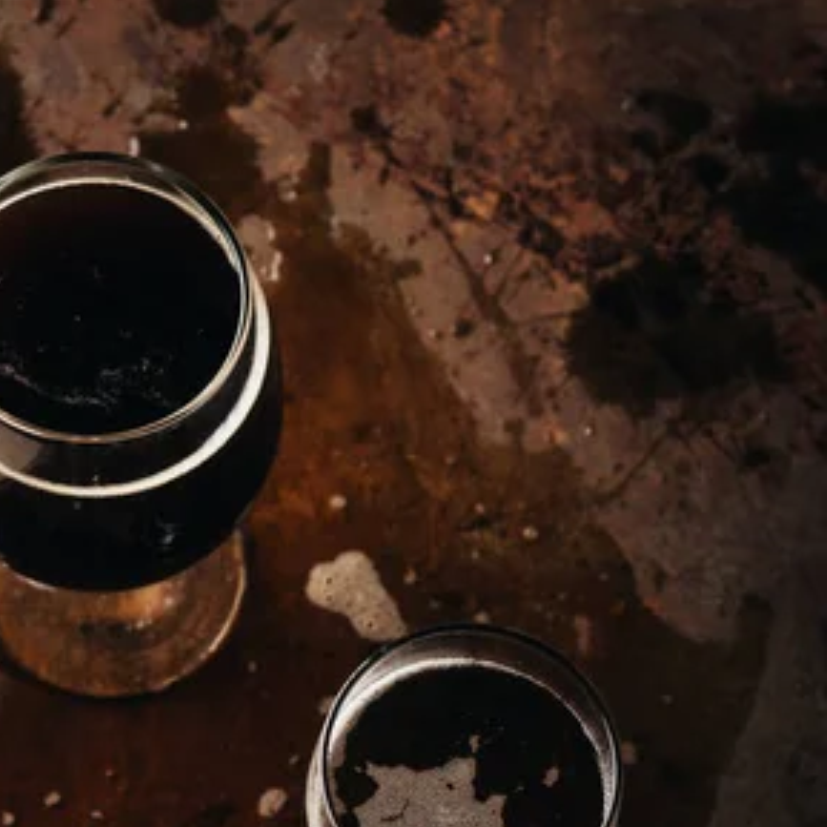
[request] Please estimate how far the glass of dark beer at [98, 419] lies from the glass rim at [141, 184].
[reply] About 5.5 centimetres
